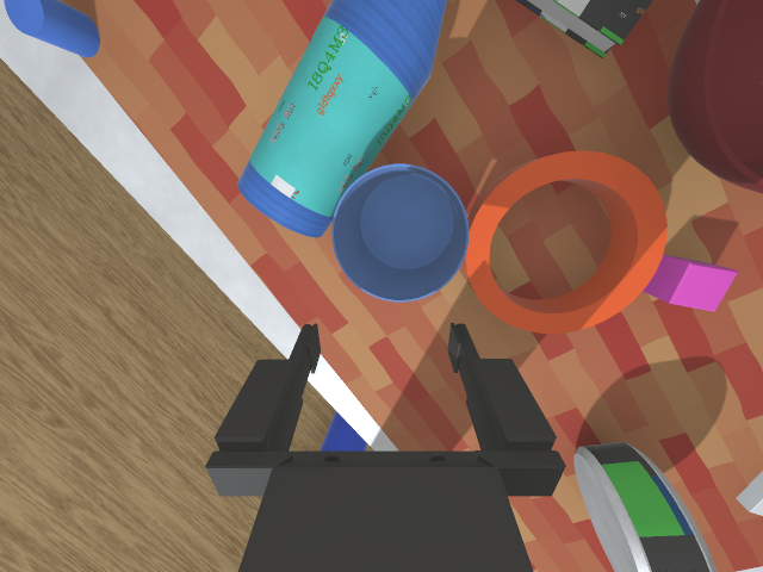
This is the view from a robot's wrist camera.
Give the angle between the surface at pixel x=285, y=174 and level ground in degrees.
4

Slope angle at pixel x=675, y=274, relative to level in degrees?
90

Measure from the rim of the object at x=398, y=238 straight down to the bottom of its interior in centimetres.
5.7

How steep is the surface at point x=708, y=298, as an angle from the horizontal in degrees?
0

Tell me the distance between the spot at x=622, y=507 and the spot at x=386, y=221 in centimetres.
21.6

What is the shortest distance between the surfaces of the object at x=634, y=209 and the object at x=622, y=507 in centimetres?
9.0

